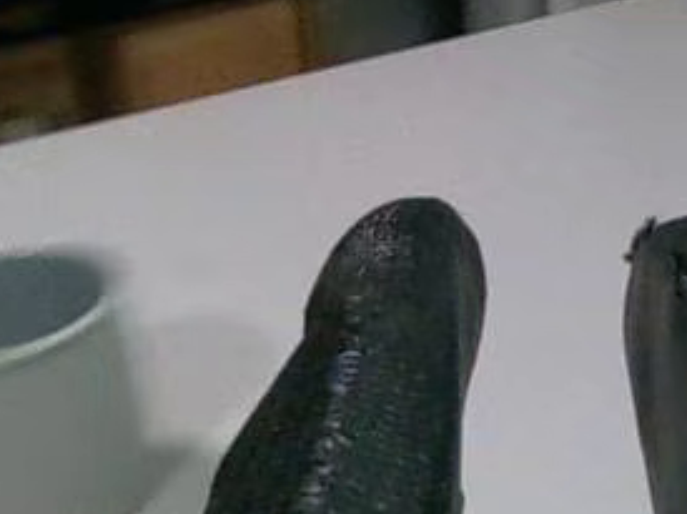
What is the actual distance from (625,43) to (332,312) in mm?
819

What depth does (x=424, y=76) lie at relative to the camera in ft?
2.683

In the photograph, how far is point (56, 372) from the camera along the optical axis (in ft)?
1.038

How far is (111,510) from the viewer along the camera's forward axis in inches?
13.57

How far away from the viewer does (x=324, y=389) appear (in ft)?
0.224

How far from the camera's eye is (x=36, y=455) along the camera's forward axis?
32.3 centimetres

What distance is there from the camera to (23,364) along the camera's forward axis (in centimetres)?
30.8

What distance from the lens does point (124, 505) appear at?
348mm

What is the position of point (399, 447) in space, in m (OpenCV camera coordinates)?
(0.004, 0.012, 0.066)

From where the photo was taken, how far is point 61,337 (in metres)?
0.312

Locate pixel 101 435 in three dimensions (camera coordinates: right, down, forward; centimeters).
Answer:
(-7.4, 5.5, 33.6)

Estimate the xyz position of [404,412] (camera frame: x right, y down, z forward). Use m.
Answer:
(0.004, 0.010, 0.067)

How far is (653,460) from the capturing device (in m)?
0.082
